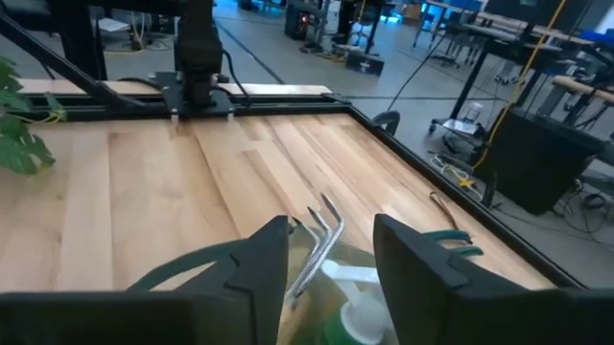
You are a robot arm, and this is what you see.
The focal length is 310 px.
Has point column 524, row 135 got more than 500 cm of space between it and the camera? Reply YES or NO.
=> NO.
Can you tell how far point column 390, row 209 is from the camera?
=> 49.8 cm.
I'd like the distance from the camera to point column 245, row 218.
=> 41.7 cm.
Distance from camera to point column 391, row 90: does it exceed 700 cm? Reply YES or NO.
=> NO.
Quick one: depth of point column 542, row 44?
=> 225.6 cm.
